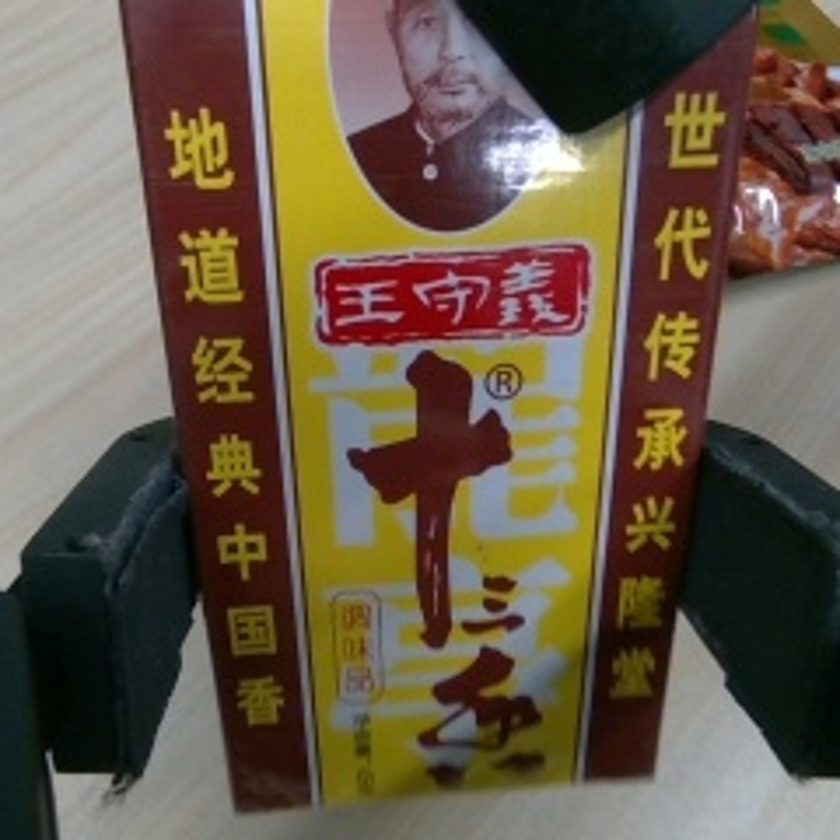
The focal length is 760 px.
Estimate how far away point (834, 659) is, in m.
0.065
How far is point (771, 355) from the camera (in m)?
0.208
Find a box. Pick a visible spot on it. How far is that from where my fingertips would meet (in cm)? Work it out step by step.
Where the fingertips would meet: pixel (432, 471), depth: about 11.4 cm
Box: pixel (442, 267), depth: about 6.8 cm
Ahead = object depth - fingertip depth = 6.8 - 11.4 = -4.6 cm
Right of the fingertips: about -0.3 cm
Down from the fingertips: about -2.1 cm
Total distance = sqrt(ahead^2 + right^2 + down^2) = sqrt((-4.6)^2 + (-0.3)^2 + (-2.1)^2) = 5.1 cm
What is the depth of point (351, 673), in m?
0.085
